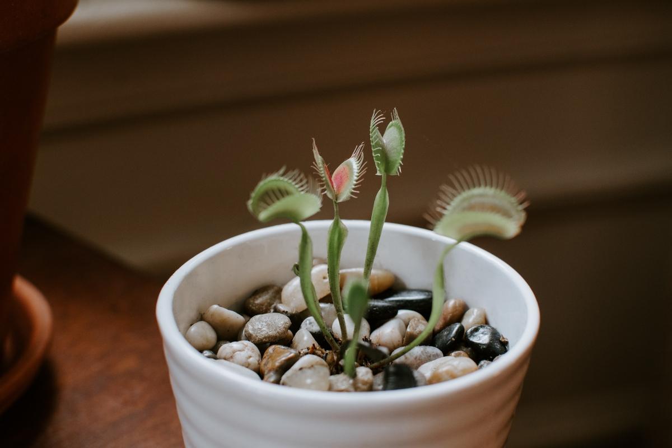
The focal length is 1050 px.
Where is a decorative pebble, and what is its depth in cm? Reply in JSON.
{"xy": [451, 369], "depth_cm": 28.8}
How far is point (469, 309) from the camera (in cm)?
32.3
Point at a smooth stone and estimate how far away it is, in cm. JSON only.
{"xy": [374, 279], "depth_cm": 33.7}
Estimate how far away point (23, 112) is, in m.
0.345
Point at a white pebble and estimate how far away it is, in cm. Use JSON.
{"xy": [308, 374], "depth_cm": 28.2}
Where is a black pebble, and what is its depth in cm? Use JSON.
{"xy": [412, 301], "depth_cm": 33.1}
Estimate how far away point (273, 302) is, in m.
0.334
